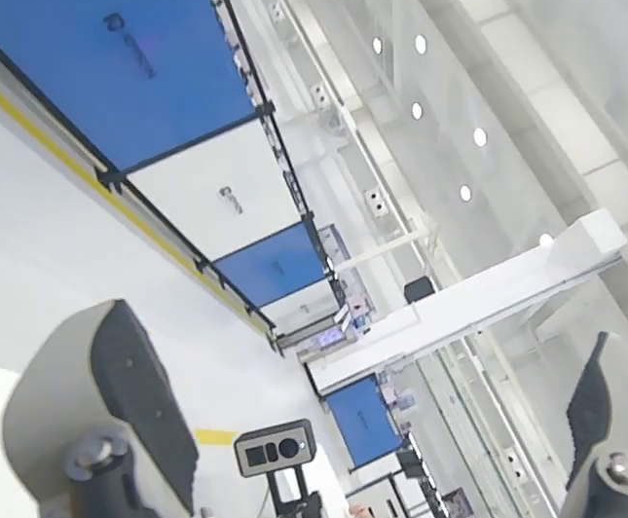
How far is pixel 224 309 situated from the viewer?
4.629m

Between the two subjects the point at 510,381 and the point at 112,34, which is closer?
the point at 112,34

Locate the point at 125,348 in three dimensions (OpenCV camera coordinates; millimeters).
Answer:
(-39, 19, 99)

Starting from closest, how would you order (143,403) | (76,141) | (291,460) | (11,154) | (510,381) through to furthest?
(143,403) → (291,460) → (11,154) → (76,141) → (510,381)

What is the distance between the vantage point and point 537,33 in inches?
192.99

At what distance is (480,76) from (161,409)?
608.6 centimetres

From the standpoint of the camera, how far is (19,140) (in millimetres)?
2370

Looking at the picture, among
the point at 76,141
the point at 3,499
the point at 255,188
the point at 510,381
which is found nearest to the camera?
the point at 3,499

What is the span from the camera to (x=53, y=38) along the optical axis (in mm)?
2334

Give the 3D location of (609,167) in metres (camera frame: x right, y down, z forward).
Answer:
(2.893, -0.911, 4.364)

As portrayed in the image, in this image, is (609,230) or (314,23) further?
(314,23)

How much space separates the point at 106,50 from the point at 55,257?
105.8cm

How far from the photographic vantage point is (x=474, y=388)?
678.9 cm

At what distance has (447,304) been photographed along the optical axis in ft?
17.714

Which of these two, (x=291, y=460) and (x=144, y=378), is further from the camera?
(x=291, y=460)

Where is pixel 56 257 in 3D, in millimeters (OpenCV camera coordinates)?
(-1131, -2, 2167)

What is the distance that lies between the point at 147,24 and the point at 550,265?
4.284m

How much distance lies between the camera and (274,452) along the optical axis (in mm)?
391

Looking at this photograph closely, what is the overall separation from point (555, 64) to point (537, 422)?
4684 millimetres

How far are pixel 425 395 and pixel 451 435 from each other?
715 mm

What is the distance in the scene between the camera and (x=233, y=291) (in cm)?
515.6

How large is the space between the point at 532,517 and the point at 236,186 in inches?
238.53

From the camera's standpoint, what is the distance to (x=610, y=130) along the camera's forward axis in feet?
14.651
